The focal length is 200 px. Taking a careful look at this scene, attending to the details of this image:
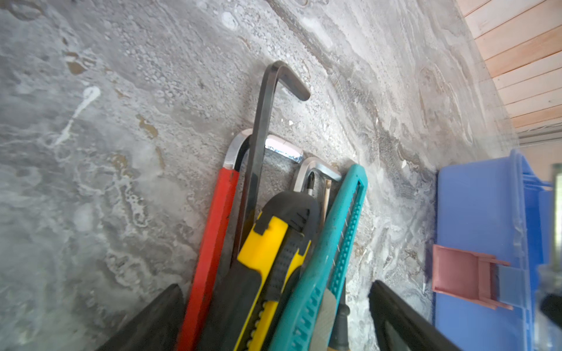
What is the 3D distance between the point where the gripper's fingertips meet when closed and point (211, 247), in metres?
0.038

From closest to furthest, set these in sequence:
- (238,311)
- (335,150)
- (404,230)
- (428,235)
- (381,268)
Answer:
(238,311) < (335,150) < (381,268) < (404,230) < (428,235)

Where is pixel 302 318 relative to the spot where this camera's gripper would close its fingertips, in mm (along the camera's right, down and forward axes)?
(14, 14, 5)

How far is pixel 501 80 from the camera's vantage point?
20.25 inches

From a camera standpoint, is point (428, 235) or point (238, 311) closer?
point (238, 311)

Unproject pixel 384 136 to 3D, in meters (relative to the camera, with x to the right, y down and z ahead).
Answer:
(0.116, -0.044, 0.210)

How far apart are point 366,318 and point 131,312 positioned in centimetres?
17.7

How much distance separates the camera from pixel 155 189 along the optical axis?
98 millimetres

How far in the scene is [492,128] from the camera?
0.447 m

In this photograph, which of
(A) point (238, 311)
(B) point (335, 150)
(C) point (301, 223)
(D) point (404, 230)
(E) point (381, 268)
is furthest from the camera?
(D) point (404, 230)

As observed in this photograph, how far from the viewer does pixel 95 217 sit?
0.280 feet

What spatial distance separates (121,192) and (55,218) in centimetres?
2.3

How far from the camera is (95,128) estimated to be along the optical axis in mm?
88

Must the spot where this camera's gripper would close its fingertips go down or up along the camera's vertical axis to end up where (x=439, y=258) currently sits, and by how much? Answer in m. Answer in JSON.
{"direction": "down", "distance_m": 0.034}

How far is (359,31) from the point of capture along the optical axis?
199 mm

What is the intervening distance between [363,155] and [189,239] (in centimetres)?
16.2

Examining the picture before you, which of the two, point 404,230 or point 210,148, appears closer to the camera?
point 210,148

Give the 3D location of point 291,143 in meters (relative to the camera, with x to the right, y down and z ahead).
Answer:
(0.011, -0.025, 0.144)

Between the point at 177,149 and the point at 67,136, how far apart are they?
42 millimetres

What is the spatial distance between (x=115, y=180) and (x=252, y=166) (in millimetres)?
63

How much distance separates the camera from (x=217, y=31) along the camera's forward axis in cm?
12.1

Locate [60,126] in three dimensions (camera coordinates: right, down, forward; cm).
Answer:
(-9.0, -2.1, 8.2)

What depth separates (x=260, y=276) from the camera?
89mm

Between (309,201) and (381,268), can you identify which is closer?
(309,201)

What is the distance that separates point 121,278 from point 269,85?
11.5 centimetres

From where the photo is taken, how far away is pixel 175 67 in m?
0.107

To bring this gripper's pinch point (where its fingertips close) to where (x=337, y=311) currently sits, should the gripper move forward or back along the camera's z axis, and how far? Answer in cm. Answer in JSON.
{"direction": "forward", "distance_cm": 4.3}
